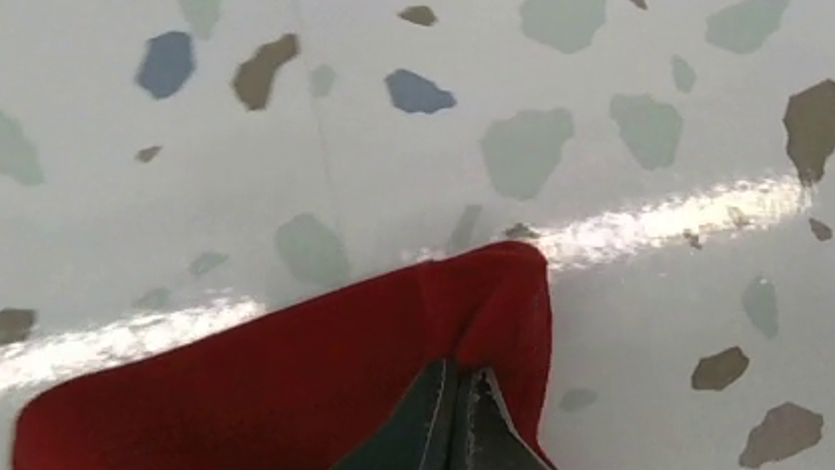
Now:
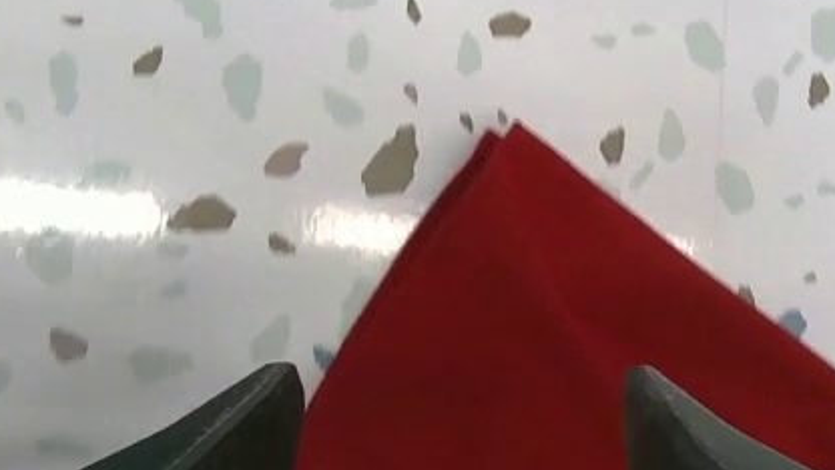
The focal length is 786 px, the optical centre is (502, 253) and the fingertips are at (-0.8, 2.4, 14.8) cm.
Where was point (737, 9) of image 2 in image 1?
[350, 174]
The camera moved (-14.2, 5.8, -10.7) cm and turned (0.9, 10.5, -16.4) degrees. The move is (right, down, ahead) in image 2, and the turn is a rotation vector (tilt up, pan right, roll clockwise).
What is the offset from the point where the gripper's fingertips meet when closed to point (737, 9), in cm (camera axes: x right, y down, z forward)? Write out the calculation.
Match in image 1: (350, 174)
Lens distortion: small
With the camera's turn undone = (350, 174) rotated by (-0.9, -10.5, 16.4) degrees = (225, 120)
Disparity in x = 225 − 737 = -512 px
Pixels from centre = 225 − 502 = -277 px
Depth = (focal length × move right − pixels from centre × move ahead) ÷ disparity = (786 × (-14.2) − (-277) × (-10.7)) ÷ (-512) = (-11161.2 − 2963.9) ÷ (-512) = -14125.1 ÷ (-512) = 27.6 cm
Right of the camera = (x − centre x) × depth ÷ focal length = (737 − 502) × 27.6 ÷ 786 = 8.3 cm
Down from the camera = (y − centre y) × depth ÷ focal length = (9 − 253) × 27.6 ÷ 786 = -8.6 cm
Offset = (right, down, depth) − fingertips = (8.3, -8.6, 27.6) − (-0.8, 2.4, 14.8) = (9.1, -11.0, 12.8) cm
Would the fingertips close on that exact spot? no
